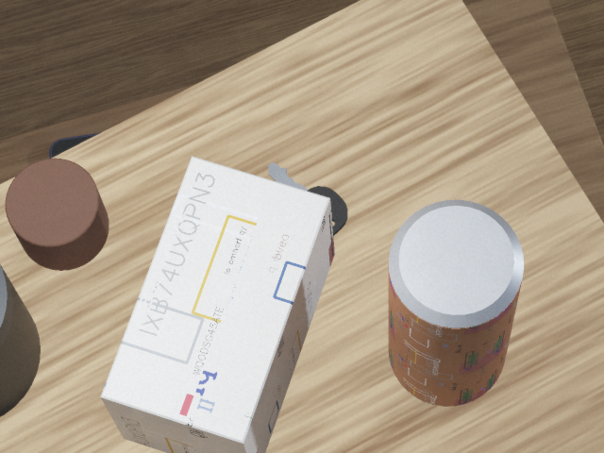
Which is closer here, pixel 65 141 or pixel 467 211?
pixel 467 211

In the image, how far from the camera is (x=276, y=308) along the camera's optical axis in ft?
2.699

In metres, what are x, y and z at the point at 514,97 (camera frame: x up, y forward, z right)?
(0.061, 0.933, 0.101)

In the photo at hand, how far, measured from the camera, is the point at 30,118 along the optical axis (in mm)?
2165

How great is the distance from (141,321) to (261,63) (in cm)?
17.6

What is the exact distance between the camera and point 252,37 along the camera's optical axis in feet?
7.173

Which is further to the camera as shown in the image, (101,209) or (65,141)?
(65,141)

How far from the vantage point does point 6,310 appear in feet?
2.694

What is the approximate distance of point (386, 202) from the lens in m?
0.918

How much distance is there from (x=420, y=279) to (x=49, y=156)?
2.387 feet

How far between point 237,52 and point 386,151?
126.9 cm

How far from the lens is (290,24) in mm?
2190

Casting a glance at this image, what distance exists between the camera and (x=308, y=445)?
2.893 ft

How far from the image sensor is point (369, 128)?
93.1cm

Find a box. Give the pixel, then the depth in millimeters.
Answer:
(221,314), 823 millimeters

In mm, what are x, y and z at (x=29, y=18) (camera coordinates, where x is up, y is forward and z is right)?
(234, 2205, -306)

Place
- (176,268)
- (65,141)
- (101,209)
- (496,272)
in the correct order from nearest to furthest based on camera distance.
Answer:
(496,272) < (176,268) < (101,209) < (65,141)

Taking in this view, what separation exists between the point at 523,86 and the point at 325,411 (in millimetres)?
623

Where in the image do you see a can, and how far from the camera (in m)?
[452, 300], 0.761 m
